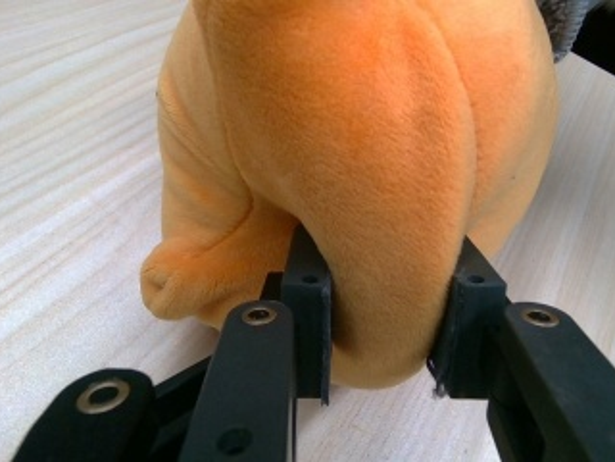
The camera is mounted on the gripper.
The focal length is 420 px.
[INFO] depth reading for the toy located at x=364, y=145: 7.1 centimeters
[INFO] Distance (the toy located at x=364, y=145, the surface at x=87, y=278): 12.1 centimeters
[INFO] the surface at x=556, y=262 range from camera: 19.9 centimeters
[INFO] camera range to the surface at x=87, y=278: 15.1 centimeters
[INFO] the surface at x=4, y=251 depth (from camera): 15.1 centimeters
[INFO] depth to the surface at x=79, y=187: 17.2 centimeters
[INFO] depth to the surface at x=442, y=380: 8.1 centimeters
[INFO] line length the surface at x=79, y=187 to the surface at x=516, y=278: 19.2 centimeters
